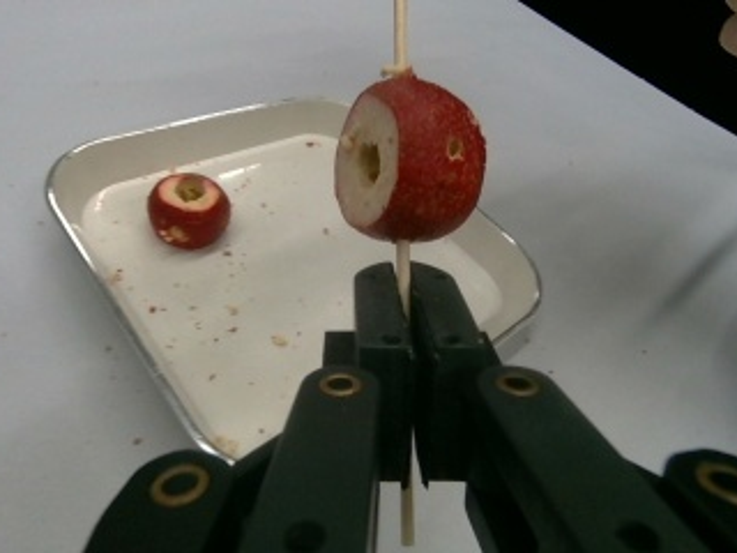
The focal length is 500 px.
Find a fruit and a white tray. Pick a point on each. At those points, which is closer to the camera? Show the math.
Fruit: at (411, 157), depth ≈ 7.4 cm
White tray: at (226, 307), depth ≈ 17.5 cm
Compare the depths: 7.4 < 17.5
Closer to the camera: fruit
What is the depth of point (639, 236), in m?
0.275
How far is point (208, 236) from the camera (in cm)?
18.4
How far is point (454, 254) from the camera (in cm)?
22.3
